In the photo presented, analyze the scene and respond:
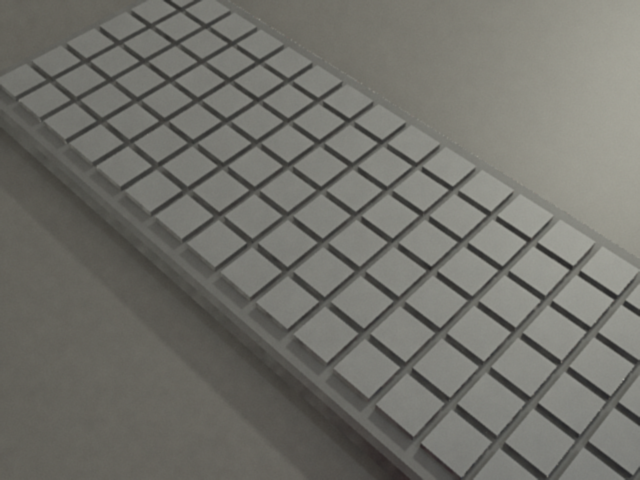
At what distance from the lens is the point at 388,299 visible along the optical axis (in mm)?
274

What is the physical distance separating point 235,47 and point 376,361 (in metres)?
0.18

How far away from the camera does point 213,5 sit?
381 mm

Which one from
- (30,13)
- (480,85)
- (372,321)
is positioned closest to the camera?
(372,321)

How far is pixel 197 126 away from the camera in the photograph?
327 mm

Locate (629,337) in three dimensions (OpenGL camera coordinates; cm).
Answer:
(10.9, -3.4, -26.6)

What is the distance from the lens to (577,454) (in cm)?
24.2

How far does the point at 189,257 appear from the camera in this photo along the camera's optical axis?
287 mm

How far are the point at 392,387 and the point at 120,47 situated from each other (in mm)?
215

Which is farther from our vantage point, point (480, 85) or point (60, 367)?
point (480, 85)

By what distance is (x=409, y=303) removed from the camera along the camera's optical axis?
0.896 ft

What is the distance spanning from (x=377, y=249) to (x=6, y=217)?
155mm

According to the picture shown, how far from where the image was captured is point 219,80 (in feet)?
1.14

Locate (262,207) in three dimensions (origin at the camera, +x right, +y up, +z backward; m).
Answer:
(-0.023, 0.013, -0.299)

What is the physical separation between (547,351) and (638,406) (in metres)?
0.03

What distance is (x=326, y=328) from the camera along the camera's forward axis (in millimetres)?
266

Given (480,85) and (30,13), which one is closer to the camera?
(480,85)

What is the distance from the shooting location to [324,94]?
1.125ft

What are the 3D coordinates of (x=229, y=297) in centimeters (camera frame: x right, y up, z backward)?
(-3.3, -2.1, -27.6)

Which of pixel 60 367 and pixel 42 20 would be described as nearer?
pixel 60 367

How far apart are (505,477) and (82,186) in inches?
7.74

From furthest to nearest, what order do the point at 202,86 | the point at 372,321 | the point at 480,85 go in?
1. the point at 480,85
2. the point at 202,86
3. the point at 372,321

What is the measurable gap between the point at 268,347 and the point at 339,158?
0.312 feet
